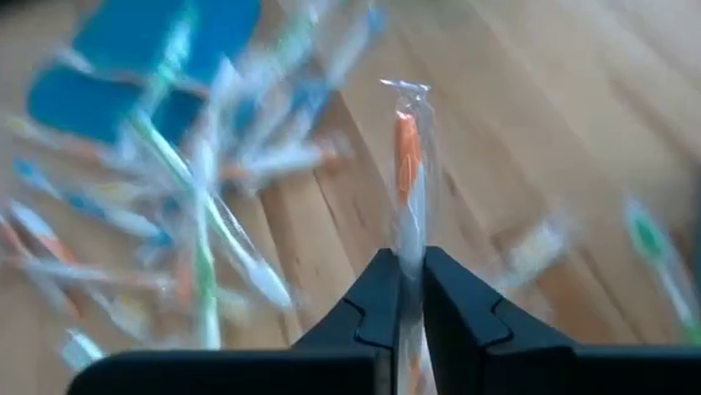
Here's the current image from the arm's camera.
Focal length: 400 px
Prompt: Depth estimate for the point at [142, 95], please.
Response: 14.5 in or so.

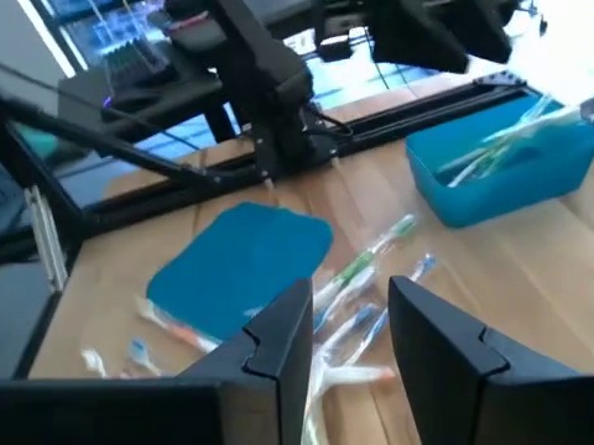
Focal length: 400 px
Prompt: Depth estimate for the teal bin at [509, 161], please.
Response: 16.9 in or so.

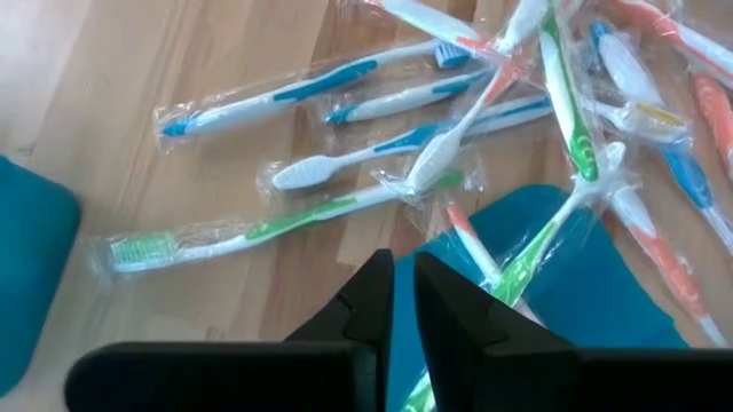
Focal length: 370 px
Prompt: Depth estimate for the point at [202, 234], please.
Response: 7.6 in or so.

